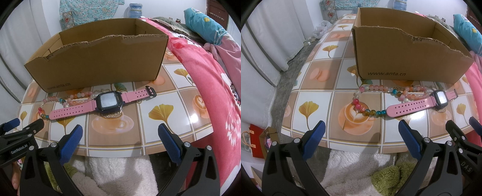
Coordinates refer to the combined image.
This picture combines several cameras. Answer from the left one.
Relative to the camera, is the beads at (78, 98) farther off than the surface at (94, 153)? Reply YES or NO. YES.
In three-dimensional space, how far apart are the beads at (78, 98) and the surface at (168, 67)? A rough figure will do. Approximately 25 cm.
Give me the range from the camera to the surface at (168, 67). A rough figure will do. The surface at (168, 67) sits about 23 cm away.
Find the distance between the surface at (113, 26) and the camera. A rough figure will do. Roughly 27 cm from the viewpoint.
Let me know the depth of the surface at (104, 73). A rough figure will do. Its depth is about 19 cm.
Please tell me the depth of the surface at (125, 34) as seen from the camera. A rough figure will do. It's roughly 30 cm from the lens.
